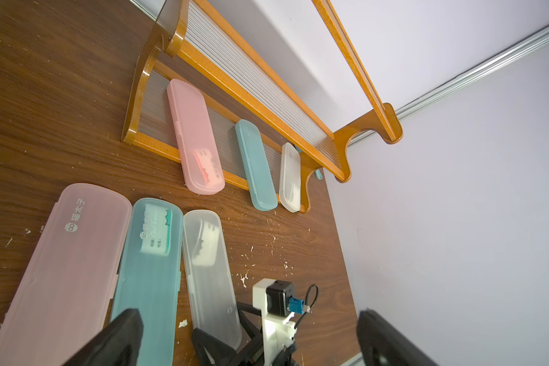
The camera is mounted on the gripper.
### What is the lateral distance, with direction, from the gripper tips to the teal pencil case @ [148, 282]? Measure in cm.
13.8 cm left.

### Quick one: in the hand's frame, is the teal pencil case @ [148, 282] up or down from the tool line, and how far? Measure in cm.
It's 12.7 cm down in the gripper's frame.

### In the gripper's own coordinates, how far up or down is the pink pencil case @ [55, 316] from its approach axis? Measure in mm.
You'd move 101 mm down.

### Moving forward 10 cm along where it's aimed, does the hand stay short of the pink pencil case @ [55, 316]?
no

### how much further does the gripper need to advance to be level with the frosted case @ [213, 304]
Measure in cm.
I'd say 15.7 cm.

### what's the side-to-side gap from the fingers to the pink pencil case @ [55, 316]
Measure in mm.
196 mm left or so.

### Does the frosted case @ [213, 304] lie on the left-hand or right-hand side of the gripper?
My answer: left.

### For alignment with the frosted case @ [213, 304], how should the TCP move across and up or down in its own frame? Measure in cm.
Move the gripper 6.6 cm left and 20.0 cm down.

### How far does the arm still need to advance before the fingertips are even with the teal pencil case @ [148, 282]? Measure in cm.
Roughly 13.1 cm ahead of the tips.

